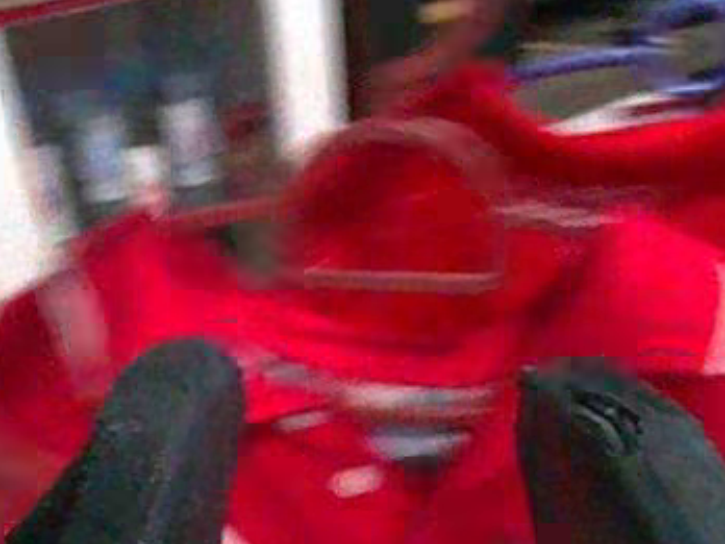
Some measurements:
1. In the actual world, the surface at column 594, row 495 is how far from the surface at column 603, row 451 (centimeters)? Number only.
0.4
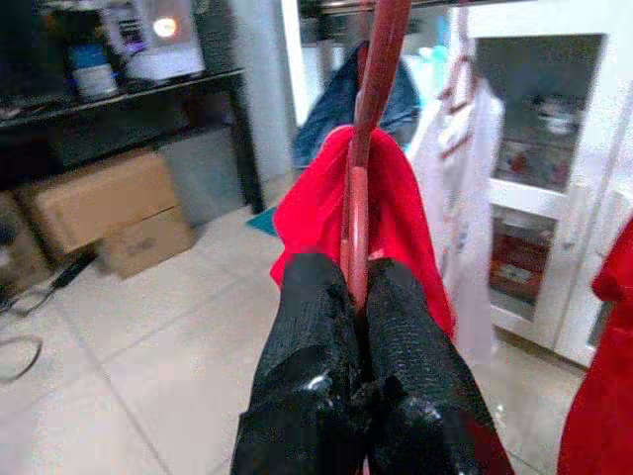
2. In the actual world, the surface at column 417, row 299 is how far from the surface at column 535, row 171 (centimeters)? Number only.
109.6
